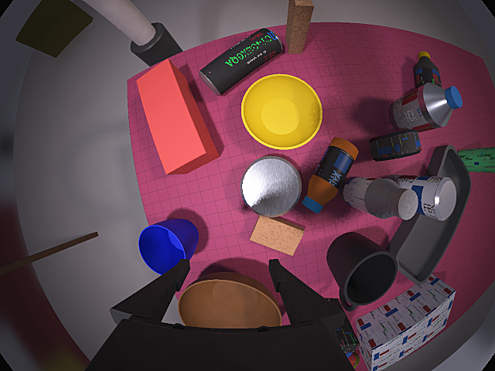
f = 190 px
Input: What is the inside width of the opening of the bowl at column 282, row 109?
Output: 11 cm
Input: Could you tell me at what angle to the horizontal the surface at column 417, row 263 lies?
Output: 0°
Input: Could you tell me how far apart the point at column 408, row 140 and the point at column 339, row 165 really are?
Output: 11 cm
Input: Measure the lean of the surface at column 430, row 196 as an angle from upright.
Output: 0°
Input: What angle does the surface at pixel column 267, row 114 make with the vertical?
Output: 90°
